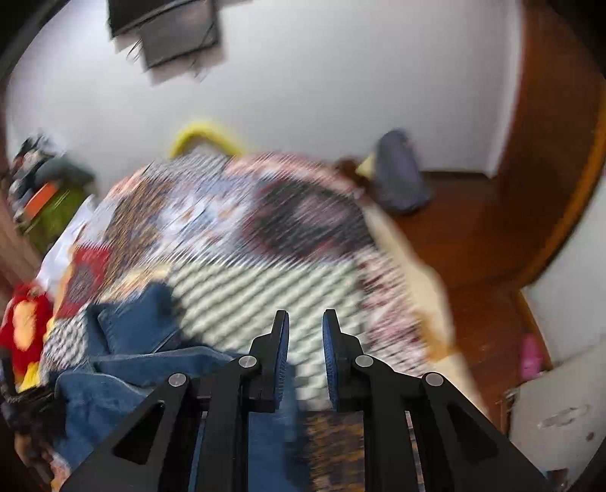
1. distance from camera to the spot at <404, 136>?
around 112.6cm
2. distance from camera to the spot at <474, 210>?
around 122.7cm
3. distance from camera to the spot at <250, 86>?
around 93.5cm
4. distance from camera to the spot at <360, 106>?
around 108.5cm
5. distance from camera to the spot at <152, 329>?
around 20.6cm
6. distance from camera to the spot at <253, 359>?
around 7.5cm
